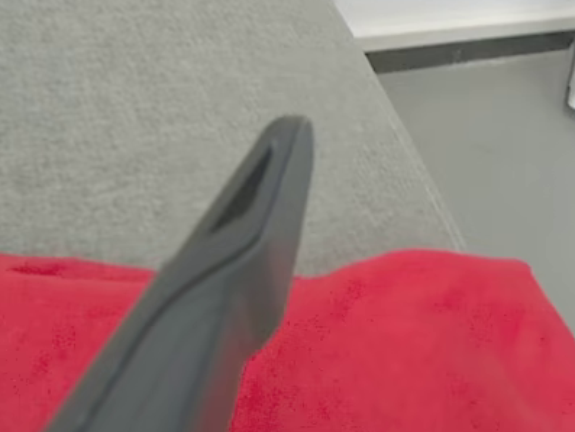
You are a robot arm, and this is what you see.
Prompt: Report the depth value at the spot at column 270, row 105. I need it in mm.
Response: About 282 mm

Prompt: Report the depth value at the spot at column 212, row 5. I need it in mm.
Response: About 311 mm

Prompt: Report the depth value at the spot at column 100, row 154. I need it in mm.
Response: About 250 mm

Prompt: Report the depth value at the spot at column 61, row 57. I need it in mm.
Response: About 272 mm

